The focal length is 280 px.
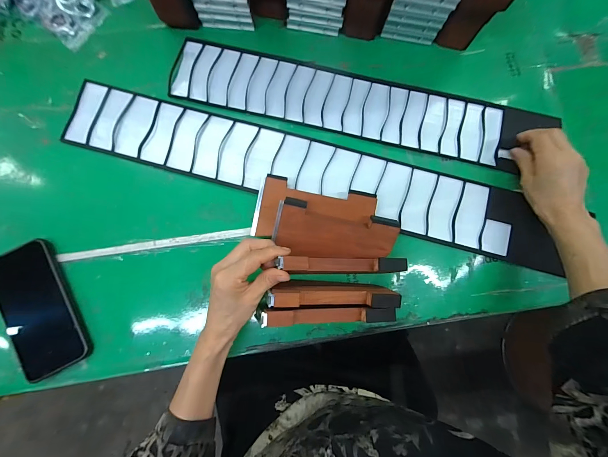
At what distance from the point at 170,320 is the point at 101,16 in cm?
46.9

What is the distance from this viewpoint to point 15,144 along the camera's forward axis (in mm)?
385

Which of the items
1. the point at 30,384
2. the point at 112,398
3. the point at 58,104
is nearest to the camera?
the point at 30,384

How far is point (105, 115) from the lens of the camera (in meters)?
0.392

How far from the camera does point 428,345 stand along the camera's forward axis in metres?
1.012

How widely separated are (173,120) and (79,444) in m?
1.187

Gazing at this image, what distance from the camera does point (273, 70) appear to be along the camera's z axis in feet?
1.335

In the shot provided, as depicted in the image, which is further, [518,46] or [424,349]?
[424,349]

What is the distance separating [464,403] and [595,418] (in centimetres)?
94.3

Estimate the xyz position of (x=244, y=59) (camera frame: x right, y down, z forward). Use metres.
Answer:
(-0.088, -0.249, 0.409)

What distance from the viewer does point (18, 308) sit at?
1.130 feet

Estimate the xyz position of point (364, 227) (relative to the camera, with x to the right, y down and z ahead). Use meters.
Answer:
(0.077, -0.001, 0.348)

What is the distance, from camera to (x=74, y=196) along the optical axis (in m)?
0.376

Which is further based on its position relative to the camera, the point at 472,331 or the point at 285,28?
the point at 472,331

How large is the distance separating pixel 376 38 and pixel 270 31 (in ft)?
0.540

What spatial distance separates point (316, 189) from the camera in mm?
383

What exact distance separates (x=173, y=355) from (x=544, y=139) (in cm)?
52.9

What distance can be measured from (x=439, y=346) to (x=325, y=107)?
980 millimetres

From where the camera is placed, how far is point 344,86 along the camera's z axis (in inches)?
16.01

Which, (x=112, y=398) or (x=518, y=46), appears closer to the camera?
(x=518, y=46)

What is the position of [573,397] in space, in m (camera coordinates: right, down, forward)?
(0.250, 0.156, 0.256)

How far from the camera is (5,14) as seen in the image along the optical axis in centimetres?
41.9

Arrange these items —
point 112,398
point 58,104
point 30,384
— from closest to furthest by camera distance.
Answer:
point 30,384
point 58,104
point 112,398
